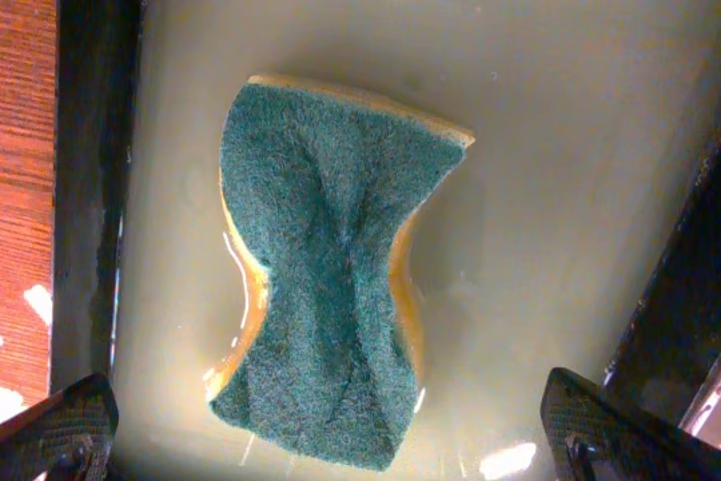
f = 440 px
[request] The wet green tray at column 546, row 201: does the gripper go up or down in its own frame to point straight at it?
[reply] Up.
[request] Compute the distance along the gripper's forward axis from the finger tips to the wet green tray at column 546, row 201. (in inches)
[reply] 2.7 inches.
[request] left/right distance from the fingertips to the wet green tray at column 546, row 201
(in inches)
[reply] Right 2.9 inches.
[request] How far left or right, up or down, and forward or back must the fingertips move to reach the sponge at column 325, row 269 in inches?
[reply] Left 0.1 inches; up 0.3 inches; forward 1.6 inches.
